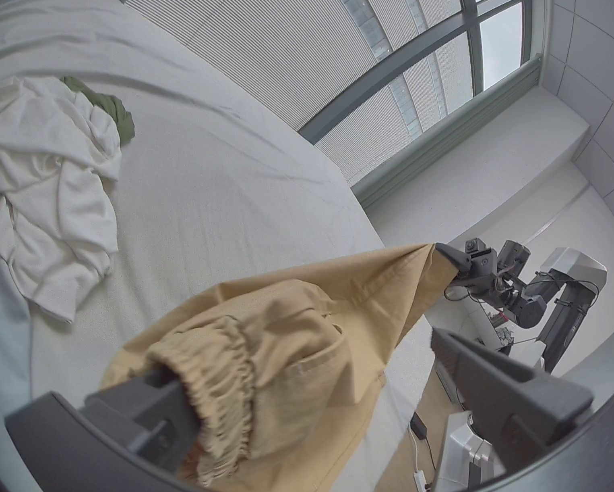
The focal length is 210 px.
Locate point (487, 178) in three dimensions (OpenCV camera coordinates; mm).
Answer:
(1729, -634, 1492)

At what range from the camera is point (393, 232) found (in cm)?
200.3

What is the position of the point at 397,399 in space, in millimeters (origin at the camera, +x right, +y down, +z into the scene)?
(202, 370, 405)

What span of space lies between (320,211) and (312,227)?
0.14 metres

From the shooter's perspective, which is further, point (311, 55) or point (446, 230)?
point (446, 230)

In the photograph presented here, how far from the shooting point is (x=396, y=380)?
1.465 feet

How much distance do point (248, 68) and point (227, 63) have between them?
0.12 meters

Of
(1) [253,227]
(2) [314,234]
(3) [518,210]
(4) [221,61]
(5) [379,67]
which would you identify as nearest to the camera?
(1) [253,227]

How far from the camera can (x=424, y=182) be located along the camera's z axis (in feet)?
6.07

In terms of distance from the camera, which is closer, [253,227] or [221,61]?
[253,227]

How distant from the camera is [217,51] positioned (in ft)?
2.49

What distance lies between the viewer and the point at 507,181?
137.7 centimetres

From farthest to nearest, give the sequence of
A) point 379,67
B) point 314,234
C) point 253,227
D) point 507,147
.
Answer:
point 507,147
point 379,67
point 314,234
point 253,227

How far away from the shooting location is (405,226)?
193.6cm

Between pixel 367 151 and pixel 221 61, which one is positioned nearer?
pixel 221 61

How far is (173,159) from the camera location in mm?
313

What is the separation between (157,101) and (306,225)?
18.22 inches

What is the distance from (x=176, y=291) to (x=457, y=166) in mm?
2337

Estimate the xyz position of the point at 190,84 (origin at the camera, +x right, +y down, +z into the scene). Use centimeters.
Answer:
(-35.7, -45.3, 46.8)

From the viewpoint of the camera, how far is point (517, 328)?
4.909 feet

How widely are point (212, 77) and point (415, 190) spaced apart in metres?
1.96

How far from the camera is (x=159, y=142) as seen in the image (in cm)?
30.0

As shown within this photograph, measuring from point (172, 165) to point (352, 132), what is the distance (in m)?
1.44
